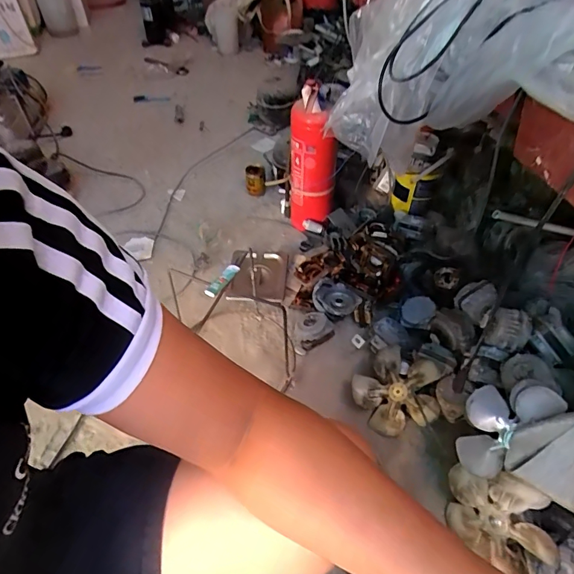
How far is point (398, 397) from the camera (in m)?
0.891
